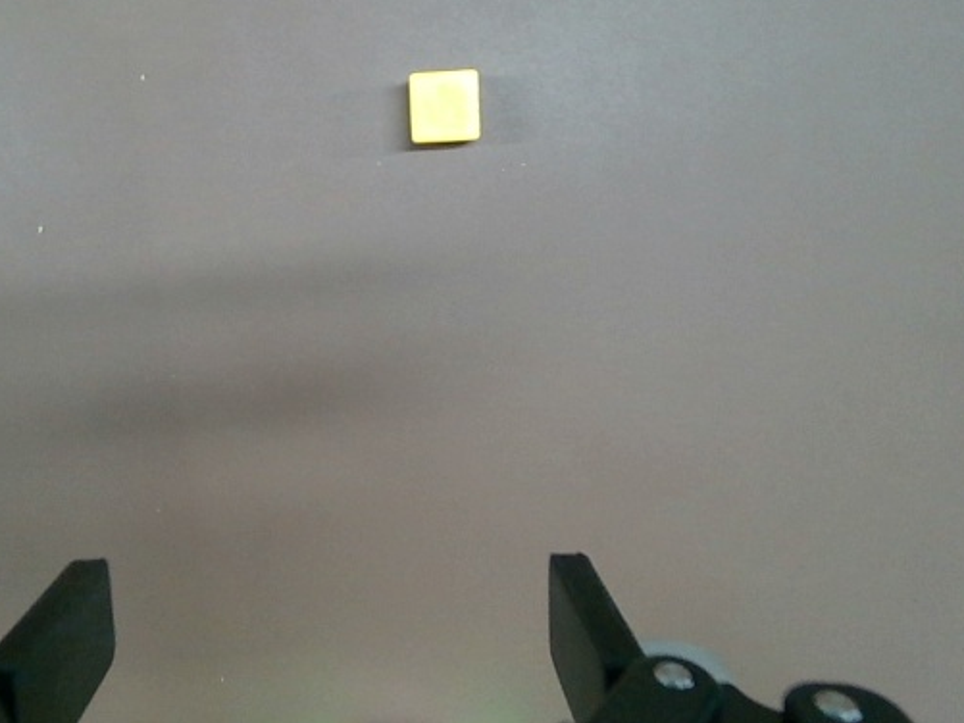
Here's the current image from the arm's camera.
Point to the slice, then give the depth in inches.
Slice not visible

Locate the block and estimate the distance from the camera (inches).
(447,108), 22.2 inches

